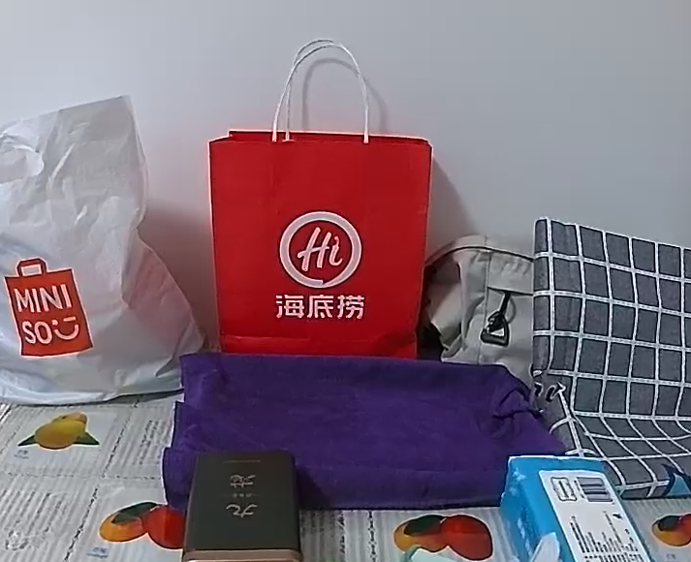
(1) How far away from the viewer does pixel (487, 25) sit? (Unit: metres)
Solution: 0.69 m
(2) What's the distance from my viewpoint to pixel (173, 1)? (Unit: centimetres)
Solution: 64 cm
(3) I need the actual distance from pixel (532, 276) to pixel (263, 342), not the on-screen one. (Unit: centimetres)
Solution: 31 cm
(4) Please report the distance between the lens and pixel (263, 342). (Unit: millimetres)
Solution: 666 mm
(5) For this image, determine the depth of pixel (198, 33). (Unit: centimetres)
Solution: 66 cm
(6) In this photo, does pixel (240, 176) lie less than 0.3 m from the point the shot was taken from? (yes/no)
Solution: No
